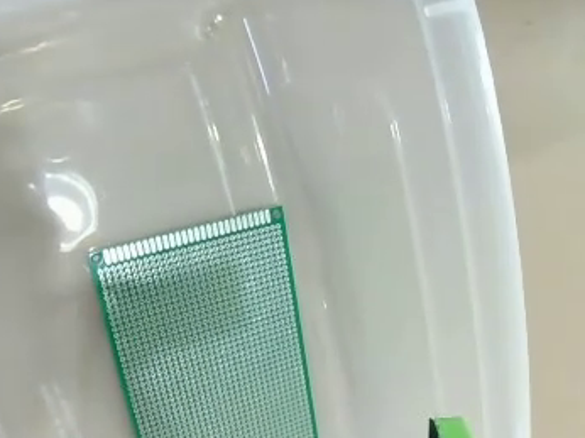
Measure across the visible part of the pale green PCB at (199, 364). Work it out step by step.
True span ~ 8.1 cm
Endpoints: (122, 384), (302, 339)
Span in pixels = sqrt((302 - 122)**2 + (384 - 339)**2) = 186 px
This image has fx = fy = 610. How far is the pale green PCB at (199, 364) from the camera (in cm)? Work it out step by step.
Distance from the camera = focal length * true span / span in pixels = 610 * 8.1 / 186 = 26.6 cm
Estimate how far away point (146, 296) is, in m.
0.24
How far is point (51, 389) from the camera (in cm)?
23.2
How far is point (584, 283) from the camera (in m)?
0.34
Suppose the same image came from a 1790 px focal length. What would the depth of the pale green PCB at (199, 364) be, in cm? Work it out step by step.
Distance from the camera = focal length * true span / span in pixels = 1790 * 8.1 / 186 = 78.0 cm
